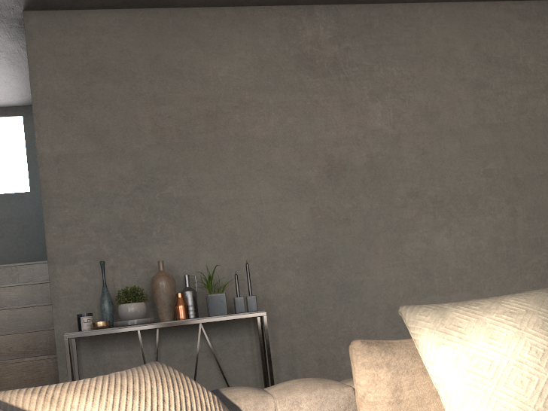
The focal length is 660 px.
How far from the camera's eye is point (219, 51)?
4321mm

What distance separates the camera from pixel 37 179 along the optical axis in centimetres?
564

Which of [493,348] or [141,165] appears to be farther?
[141,165]

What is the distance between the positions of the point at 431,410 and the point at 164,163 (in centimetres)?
287

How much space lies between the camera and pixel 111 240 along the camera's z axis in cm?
400

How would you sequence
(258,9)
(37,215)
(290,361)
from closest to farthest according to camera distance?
(290,361), (258,9), (37,215)

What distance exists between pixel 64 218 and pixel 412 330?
2.85 metres

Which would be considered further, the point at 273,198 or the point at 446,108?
the point at 446,108

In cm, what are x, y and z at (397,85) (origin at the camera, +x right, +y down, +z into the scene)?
(81, -79, 447)

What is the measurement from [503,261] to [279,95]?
183cm

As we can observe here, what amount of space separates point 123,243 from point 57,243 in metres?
0.37

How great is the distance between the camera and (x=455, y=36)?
460cm

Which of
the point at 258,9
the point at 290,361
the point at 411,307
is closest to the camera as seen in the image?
the point at 411,307

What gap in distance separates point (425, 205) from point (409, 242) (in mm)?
271

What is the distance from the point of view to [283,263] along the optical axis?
163 inches

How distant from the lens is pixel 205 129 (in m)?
4.22

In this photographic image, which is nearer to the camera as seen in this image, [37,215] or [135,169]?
[135,169]

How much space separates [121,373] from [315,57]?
3.27 metres

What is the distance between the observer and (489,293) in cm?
431

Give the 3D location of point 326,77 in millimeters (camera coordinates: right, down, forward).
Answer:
(340, -817, 4404)

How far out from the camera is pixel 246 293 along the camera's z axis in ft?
13.3

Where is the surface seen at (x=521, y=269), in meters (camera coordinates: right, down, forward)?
(1.66, 0.42, 4.38)

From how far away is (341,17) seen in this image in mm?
4497
